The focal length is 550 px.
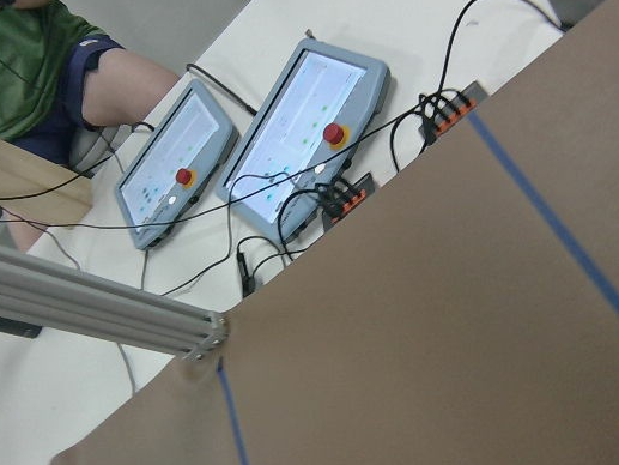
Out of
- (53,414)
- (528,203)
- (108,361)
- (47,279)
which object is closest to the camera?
(528,203)

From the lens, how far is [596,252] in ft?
1.392

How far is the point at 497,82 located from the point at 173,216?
589 mm

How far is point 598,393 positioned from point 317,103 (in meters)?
0.566

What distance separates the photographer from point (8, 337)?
1332 millimetres

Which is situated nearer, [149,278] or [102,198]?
[149,278]

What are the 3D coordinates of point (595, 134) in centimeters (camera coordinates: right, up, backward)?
(24.0, 8.2, -45.8)

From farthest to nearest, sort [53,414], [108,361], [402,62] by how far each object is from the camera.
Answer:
[53,414] → [108,361] → [402,62]

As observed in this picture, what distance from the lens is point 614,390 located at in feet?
1.258

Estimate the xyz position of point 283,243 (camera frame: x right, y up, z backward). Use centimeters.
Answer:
(-3.5, -1.5, -74.2)

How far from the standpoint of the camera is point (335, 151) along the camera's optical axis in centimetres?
76.1

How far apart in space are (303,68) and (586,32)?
0.466m

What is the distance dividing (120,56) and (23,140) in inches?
14.02

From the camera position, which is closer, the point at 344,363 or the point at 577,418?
the point at 577,418

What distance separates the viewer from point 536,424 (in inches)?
16.12

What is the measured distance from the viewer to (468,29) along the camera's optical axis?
2.374 ft

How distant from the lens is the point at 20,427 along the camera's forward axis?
45.25 inches

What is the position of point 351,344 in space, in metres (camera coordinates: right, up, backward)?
(0.042, -0.111, -0.547)

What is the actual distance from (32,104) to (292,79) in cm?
84.9

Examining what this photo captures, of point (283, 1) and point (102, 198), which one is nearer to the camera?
point (283, 1)

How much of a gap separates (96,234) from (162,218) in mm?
286

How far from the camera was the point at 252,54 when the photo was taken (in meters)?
1.048

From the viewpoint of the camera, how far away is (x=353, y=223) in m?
0.598
